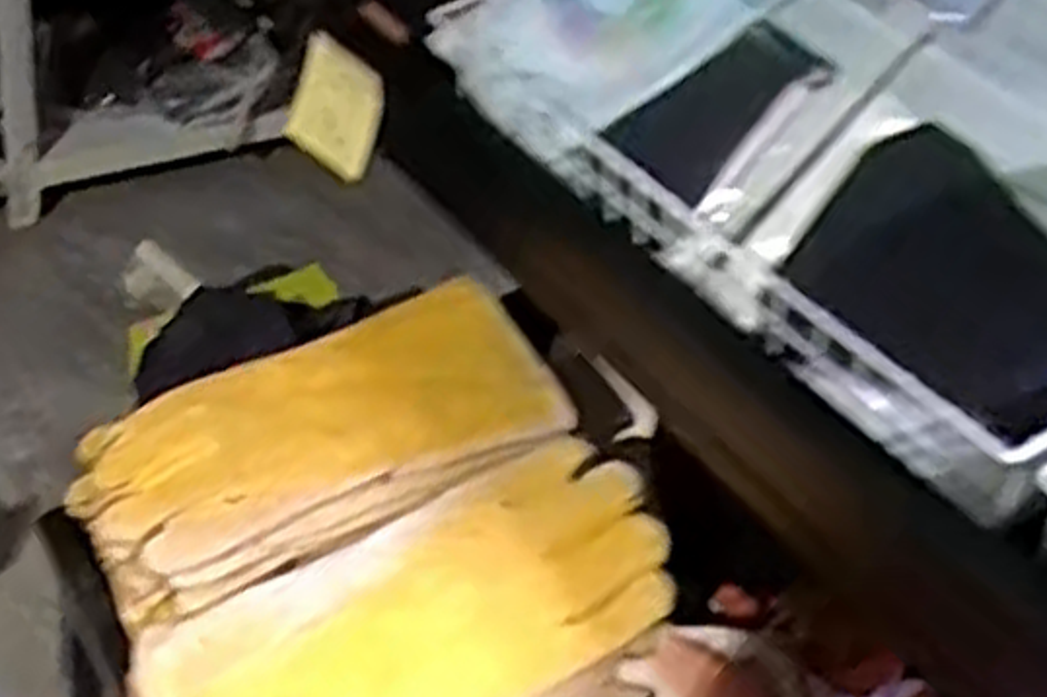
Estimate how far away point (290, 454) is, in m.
0.853
